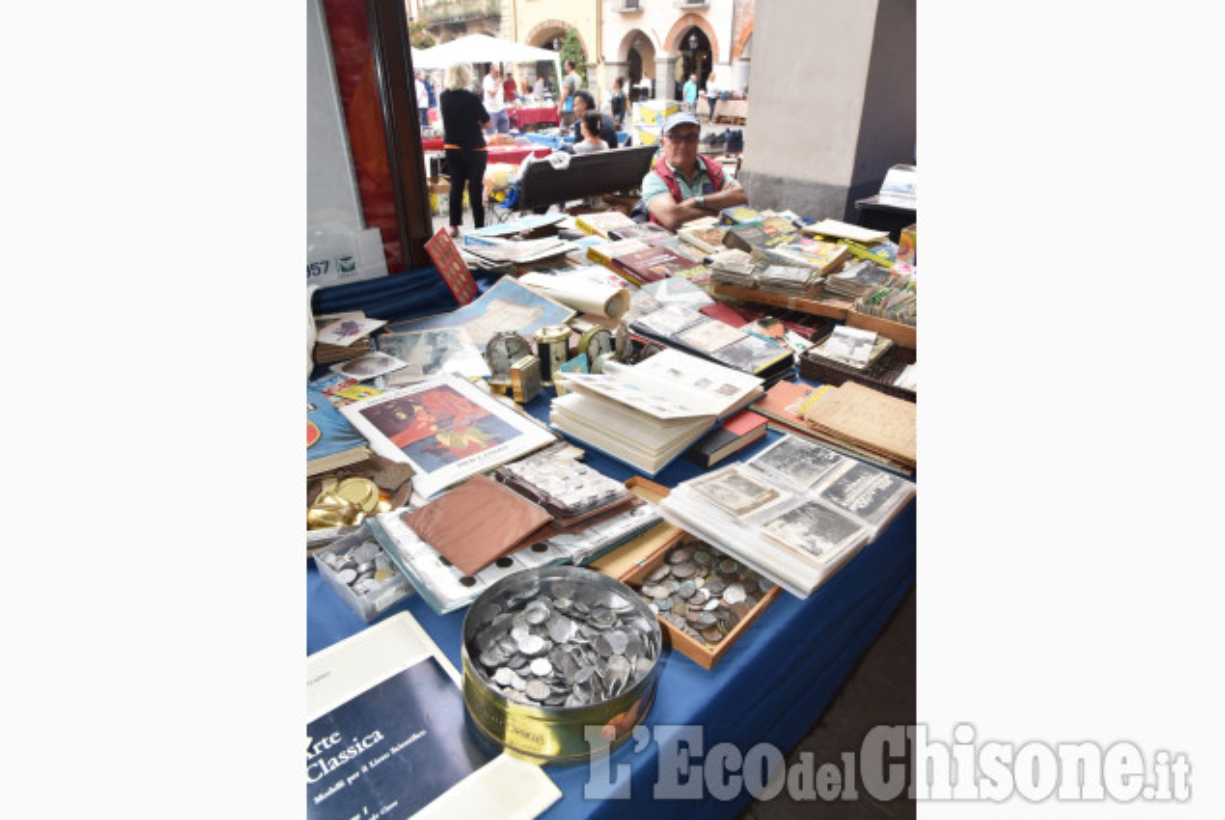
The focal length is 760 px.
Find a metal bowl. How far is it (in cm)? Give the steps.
Location: (560, 662)
Opposite edges: (463, 680), (662, 643)
Size in the image = sqrt((662 - 463)^2 + (680 - 643)^2) = 202 px
True size: about 18.2 cm
Depth = focal length * true size / size in the image = 760 * 18.2 / 202 = 68.5 cm
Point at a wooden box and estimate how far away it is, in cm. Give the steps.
Location: (651, 558)
Opposite edges: (626, 483), (726, 653)
Size in the image = sqrt((726 - 626)^2 + (653 - 483)^2) = 197 px
True size: about 21.9 cm
Depth = focal length * true size / size in the image = 760 * 21.9 / 197 = 84.5 cm
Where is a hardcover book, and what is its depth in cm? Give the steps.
Location: (444, 431)
Opposite edges: (346, 417), (552, 440)
Size in the image = sqrt((552 - 346)^2 + (440 - 417)^2) = 207 px
True size: about 28.8 cm
Depth = focal length * true size / size in the image = 760 * 28.8 / 207 = 105.7 cm
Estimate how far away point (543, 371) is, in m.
1.20
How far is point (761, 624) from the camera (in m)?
0.80
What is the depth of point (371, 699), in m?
0.69
